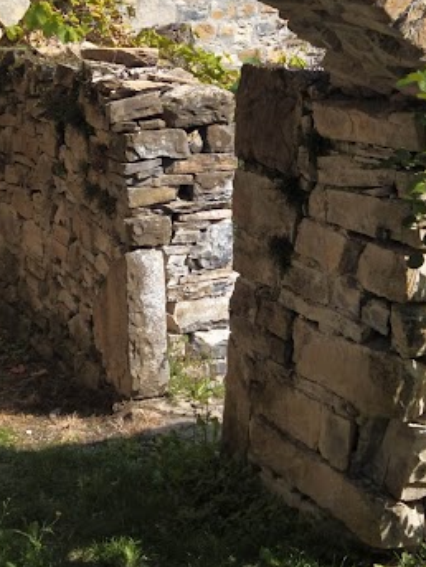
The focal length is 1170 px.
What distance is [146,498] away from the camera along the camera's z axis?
501 cm

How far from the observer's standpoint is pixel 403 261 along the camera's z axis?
4155 mm

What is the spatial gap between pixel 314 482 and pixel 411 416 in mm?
627

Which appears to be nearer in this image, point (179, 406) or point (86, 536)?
point (86, 536)

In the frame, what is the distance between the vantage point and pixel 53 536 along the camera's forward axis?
15.4 feet

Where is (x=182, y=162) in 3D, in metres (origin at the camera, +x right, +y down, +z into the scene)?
(-0.17, -0.69, 6.61)

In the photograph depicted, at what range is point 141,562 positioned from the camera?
4.46 metres

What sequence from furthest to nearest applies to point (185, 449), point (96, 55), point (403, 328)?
point (96, 55) → point (185, 449) → point (403, 328)

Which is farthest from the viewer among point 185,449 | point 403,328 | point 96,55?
point 96,55

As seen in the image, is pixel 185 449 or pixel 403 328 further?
pixel 185 449

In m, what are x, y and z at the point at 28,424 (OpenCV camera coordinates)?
(-1.01, 0.77, 6.44)

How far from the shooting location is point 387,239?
4.29 m

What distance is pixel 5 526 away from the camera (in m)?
4.83

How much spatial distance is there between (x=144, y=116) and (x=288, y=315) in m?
2.05

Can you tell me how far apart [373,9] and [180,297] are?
10.7 feet

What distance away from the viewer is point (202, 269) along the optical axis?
6910 millimetres

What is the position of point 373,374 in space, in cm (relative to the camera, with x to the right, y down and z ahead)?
(59, 34, 433)

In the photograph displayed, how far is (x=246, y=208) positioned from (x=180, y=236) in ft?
5.54

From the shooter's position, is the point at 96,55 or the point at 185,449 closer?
the point at 185,449

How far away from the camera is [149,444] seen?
19.4ft

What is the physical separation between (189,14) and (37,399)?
218 inches

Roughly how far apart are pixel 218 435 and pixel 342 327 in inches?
59.7

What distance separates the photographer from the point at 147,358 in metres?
6.49
